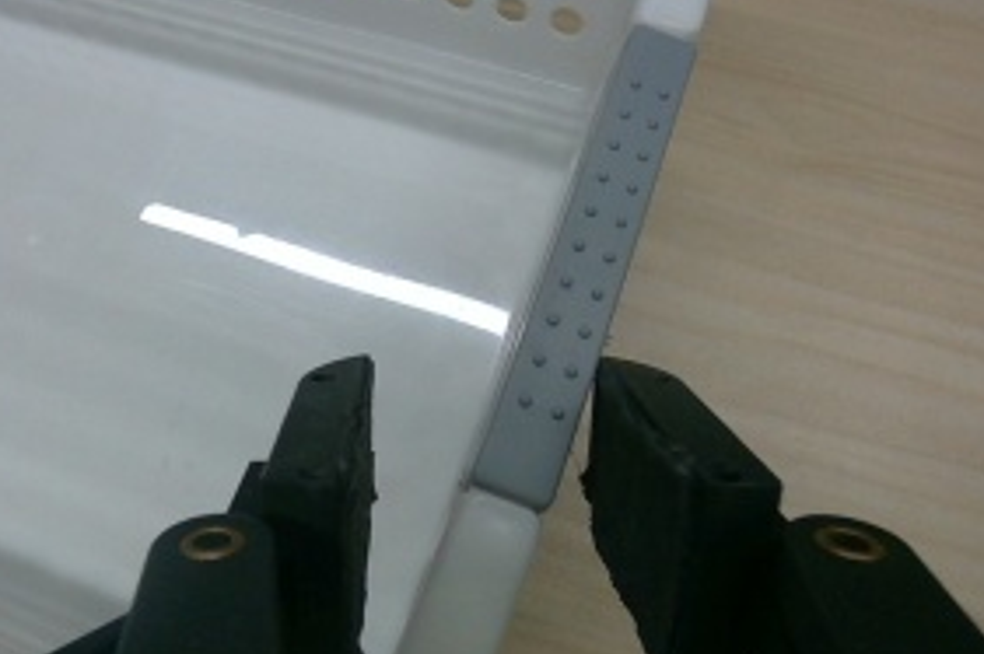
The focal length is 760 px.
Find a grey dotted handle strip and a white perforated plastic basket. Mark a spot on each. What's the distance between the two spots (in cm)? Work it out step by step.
Grey dotted handle strip: pixel (558, 351), depth ≈ 10.2 cm
White perforated plastic basket: pixel (99, 183), depth ≈ 21.5 cm
Difference across the image ≈ 11.9 cm
Depth difference = 21.5 − 10.2 = 11.3 cm
Total distance = √(difference across the image² + depth difference²) = √(11.9² + 11.3²) = 16.4 cm
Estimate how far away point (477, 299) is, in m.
0.195
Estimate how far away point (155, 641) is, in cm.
5.7
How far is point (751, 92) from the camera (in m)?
0.213
